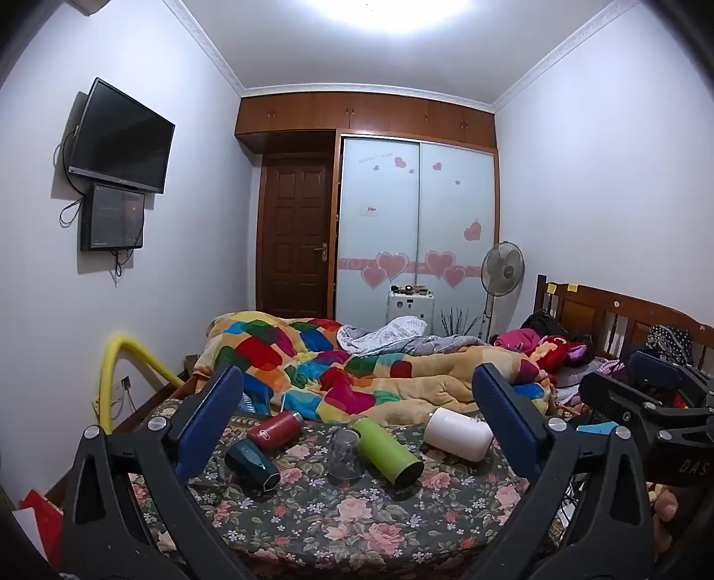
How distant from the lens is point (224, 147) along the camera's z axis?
203.8 centimetres

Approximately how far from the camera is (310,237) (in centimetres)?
296.4

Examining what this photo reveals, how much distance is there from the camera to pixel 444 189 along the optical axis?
2.306 m

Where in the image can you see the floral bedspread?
(357,536)

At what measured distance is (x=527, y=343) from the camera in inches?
53.72

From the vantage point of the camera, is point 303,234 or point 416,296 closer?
point 416,296

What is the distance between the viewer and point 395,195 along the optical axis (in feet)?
7.630

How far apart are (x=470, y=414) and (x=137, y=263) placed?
1695 mm

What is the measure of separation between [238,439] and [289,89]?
277.7 centimetres

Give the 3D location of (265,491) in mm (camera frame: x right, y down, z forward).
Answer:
(-159, 354, 360)

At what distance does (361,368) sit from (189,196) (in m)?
1.678

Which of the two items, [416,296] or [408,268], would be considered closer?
[416,296]

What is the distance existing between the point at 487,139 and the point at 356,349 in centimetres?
237.9

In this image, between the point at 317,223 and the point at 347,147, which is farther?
the point at 317,223

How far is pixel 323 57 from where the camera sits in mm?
1627

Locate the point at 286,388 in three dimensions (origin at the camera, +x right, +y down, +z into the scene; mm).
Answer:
(-232, 332, 840)

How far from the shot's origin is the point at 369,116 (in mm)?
2178

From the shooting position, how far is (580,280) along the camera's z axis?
1.237m
